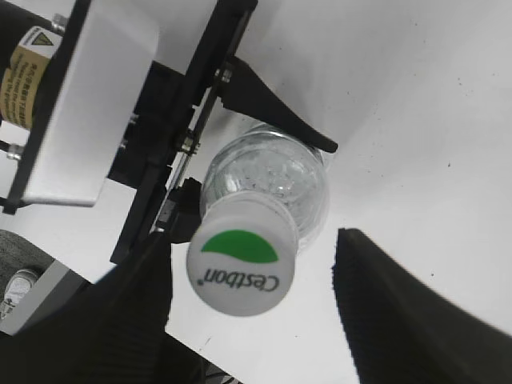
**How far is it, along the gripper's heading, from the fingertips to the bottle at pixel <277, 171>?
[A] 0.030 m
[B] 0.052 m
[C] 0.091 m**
B

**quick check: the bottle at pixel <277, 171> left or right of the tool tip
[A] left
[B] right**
B

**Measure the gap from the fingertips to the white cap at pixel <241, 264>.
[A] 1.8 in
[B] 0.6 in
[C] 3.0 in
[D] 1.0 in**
B

